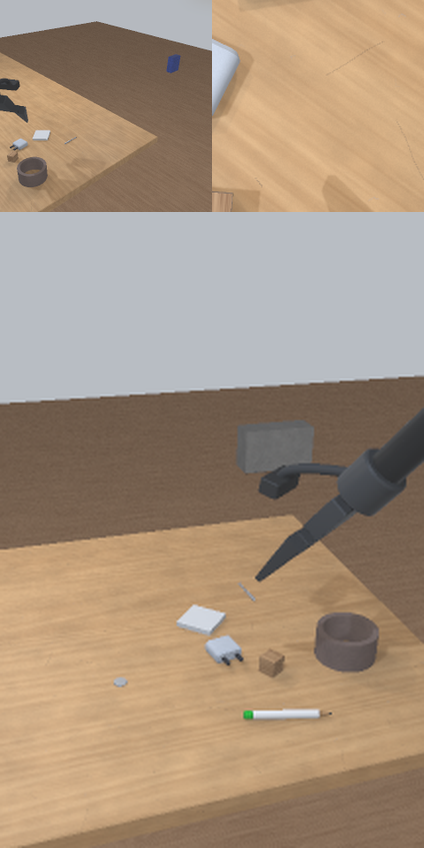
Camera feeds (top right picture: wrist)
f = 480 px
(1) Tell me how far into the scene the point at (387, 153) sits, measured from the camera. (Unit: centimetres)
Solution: 29.0 cm or so.
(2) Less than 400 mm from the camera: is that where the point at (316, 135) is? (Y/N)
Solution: Y
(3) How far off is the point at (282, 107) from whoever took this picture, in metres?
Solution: The depth is 0.285 m.
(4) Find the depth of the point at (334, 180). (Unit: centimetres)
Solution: It's about 28.3 cm away.
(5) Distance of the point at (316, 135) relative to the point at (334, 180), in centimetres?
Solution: Estimated: 2.7 cm.
